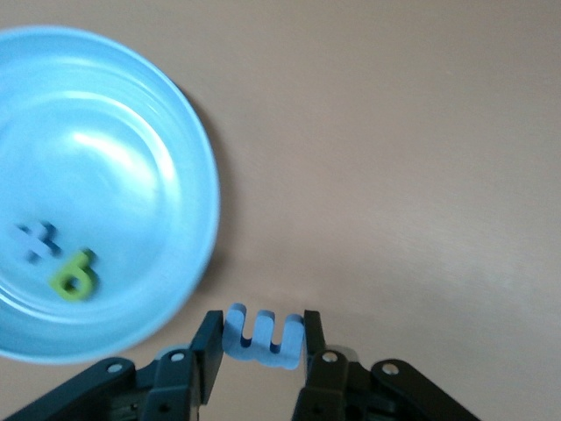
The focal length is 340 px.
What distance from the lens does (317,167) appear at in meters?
0.228

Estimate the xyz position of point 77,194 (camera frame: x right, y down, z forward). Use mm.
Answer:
(-135, -13, 221)

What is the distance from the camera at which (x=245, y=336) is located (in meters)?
0.223

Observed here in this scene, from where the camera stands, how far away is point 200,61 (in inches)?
8.82

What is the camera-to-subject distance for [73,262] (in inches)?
8.57

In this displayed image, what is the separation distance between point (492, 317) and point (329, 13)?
9.27 inches

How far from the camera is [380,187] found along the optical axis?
0.752ft

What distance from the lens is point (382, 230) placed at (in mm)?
230

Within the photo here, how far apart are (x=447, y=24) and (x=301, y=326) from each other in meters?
0.219

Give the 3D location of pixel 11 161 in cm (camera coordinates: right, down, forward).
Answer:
(-17.6, -3.4, 21.9)

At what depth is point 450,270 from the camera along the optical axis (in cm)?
23.2

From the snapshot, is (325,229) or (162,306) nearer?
(162,306)

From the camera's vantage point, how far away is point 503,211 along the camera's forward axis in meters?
0.231

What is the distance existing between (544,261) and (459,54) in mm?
154

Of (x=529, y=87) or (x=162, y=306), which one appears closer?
(x=162, y=306)

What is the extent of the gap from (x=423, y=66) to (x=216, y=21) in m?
0.142

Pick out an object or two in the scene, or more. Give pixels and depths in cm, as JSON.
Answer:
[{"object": "green letter", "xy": [73, 275], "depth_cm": 21.8}, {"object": "blue letter", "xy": [262, 331], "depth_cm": 15.1}]
